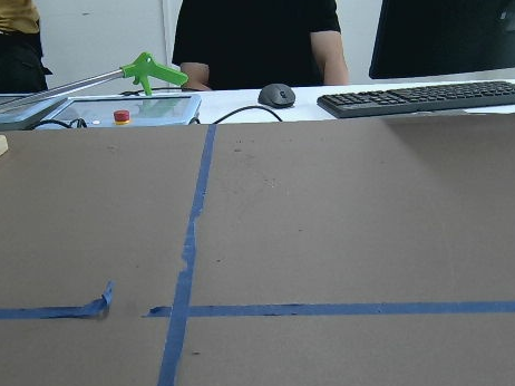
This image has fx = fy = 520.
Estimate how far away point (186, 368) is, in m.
0.259
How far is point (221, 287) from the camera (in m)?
0.324
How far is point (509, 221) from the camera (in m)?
0.385
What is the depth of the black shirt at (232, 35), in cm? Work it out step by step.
Real size ≈ 40.1 cm
Endpoints: (176, 35), (309, 35)
Size in the image = 309 - 176 = 133 px
Depth = focal length · real size / size in the image = 520 · 40.1 / 133 = 156.8 cm
